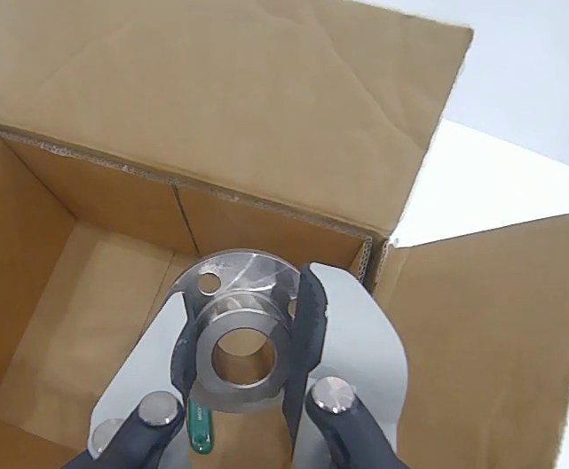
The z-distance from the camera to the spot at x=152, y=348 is 9.9 cm.
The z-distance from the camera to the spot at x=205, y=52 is 27.8 cm.
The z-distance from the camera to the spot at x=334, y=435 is 7.8 cm.
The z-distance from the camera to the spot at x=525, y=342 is 17.1 cm.
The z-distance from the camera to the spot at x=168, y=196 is 33.6 cm.
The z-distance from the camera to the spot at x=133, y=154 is 30.5 cm.
